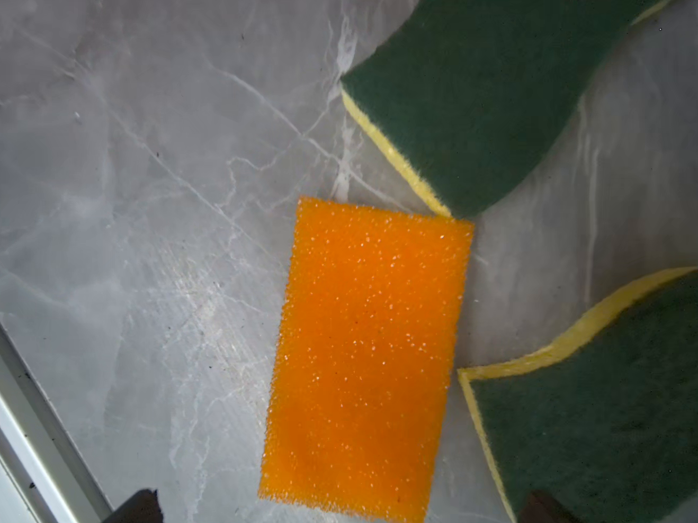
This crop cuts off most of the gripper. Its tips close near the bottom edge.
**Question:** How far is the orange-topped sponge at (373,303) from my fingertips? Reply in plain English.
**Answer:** The orange-topped sponge at (373,303) sits 6.7 centimetres from the gripper's fingertips.

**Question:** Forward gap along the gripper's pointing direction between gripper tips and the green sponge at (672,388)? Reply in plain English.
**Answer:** The approach depth from the fingertips to the green sponge at (672,388) is about 3.7 centimetres.

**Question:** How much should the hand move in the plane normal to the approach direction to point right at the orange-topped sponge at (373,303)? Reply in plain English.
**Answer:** The in-plane displacement from the gripper axis to the orange-topped sponge at (373,303) amounts to 1.2 centimetres right and 2.7 centimetres up.

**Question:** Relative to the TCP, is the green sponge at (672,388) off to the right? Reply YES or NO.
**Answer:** YES

